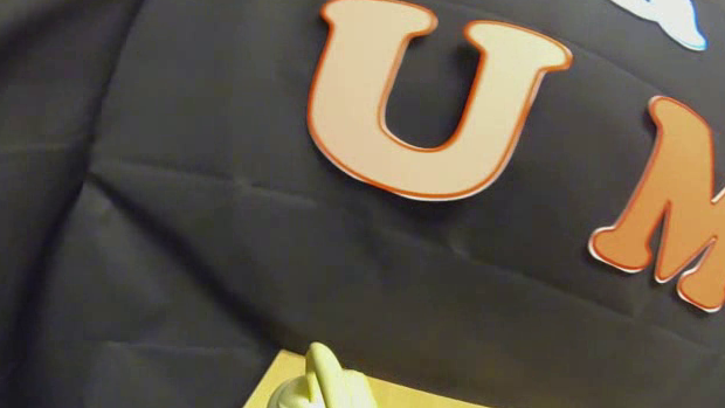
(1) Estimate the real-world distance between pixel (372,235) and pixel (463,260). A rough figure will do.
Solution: roughly 15cm
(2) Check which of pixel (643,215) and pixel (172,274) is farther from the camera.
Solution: The farther one is pixel (172,274).
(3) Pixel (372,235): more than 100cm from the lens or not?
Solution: no
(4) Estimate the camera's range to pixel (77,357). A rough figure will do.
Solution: 52cm or so.
